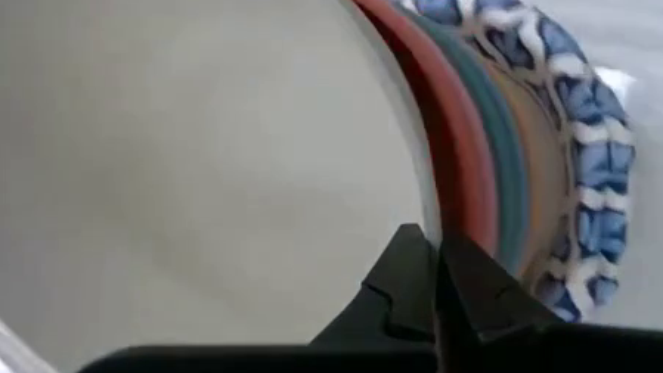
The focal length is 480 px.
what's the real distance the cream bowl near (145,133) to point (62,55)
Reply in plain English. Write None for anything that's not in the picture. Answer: The 3D distance between the cream bowl near (145,133) and point (62,55) comes to 3.4 cm.
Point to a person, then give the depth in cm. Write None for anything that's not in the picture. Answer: None
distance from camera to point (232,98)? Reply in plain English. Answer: From the lens, point (232,98) is about 15.7 cm away.
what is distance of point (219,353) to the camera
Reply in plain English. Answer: The z-distance from the camera to point (219,353) is 3.7 cm.
